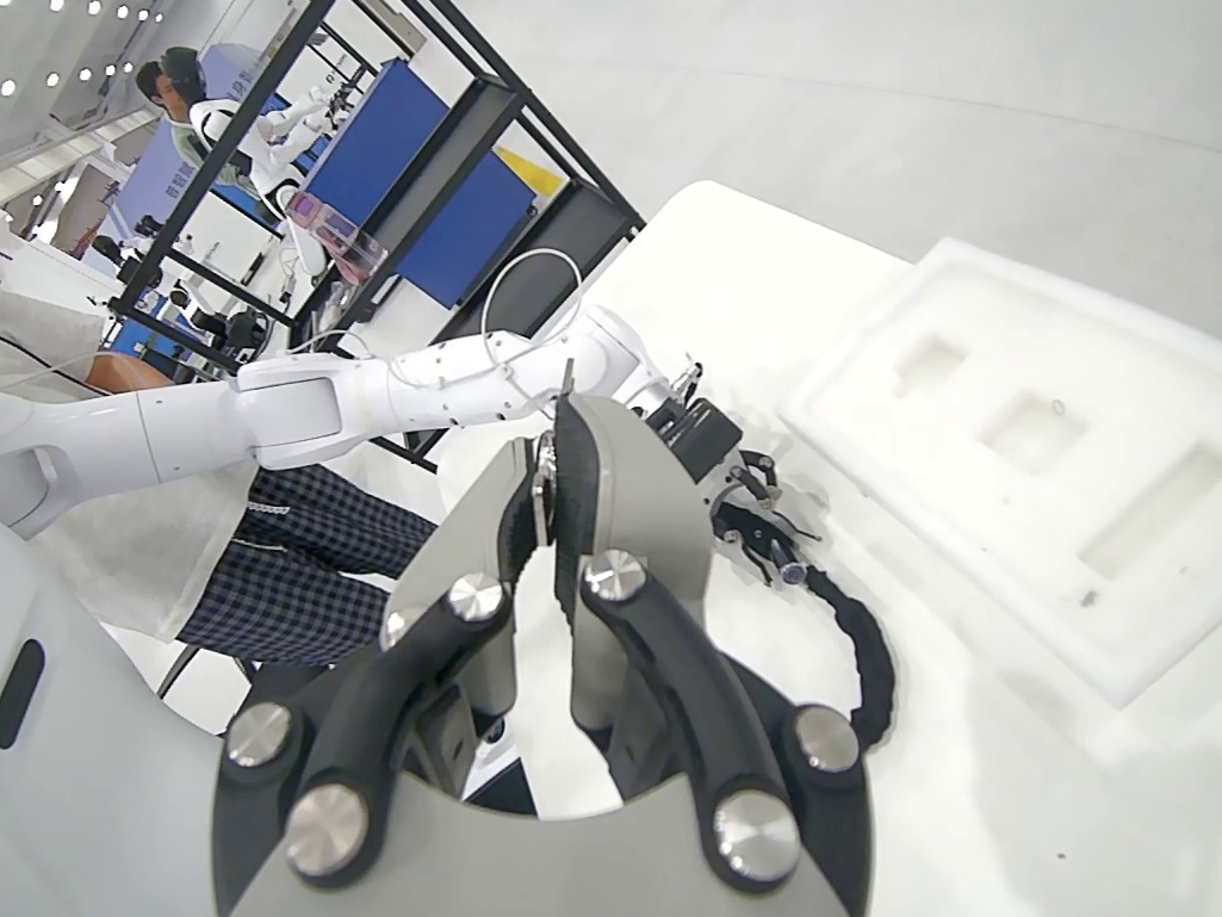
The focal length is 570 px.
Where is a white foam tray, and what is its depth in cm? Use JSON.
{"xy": [1117, 472], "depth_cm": 32.9}
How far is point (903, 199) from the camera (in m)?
1.287
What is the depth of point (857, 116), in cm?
148.5
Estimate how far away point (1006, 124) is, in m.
1.178
